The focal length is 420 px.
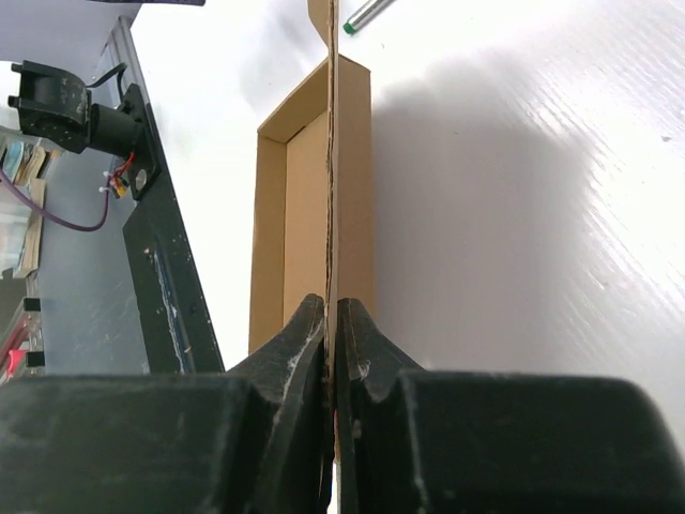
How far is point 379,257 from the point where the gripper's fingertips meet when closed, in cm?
16.4

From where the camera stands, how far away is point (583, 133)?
0.754ft

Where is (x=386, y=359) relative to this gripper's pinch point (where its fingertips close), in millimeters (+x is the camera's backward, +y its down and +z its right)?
(61, 4, 12)

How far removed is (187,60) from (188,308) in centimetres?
33.3

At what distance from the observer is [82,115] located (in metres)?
0.529

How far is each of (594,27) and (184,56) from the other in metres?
0.503

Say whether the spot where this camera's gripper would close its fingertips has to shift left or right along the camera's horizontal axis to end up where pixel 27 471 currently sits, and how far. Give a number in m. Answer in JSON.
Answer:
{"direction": "left", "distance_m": 0.019}

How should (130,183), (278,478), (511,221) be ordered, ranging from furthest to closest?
1. (130,183)
2. (511,221)
3. (278,478)

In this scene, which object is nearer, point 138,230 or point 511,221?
point 511,221

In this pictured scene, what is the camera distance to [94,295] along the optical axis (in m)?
0.658

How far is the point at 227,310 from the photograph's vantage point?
427 mm

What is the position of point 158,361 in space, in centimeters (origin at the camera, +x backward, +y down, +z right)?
(-49.8, 12.8, -21.6)

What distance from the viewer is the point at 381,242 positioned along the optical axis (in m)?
0.310

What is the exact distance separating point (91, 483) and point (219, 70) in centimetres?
53.8

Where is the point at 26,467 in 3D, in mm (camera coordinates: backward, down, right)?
(-29, 15, -22)

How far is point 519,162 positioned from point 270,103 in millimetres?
266

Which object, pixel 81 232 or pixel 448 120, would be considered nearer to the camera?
pixel 448 120

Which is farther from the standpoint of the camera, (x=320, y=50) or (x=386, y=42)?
(x=320, y=50)

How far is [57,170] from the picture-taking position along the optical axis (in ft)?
2.893

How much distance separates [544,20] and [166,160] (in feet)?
1.539

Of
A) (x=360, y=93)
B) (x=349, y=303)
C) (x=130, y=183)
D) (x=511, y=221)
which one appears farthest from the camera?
(x=130, y=183)

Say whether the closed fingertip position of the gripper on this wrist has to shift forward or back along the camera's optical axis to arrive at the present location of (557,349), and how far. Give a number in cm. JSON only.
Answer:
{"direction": "forward", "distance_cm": 7.6}

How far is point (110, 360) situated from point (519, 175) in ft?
1.907

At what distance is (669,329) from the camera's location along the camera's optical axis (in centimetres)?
19.5

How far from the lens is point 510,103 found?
0.260 m

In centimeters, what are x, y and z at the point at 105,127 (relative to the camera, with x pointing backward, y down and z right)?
(-56.3, -17.0, -31.7)

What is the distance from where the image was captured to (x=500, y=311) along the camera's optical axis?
24.7 centimetres
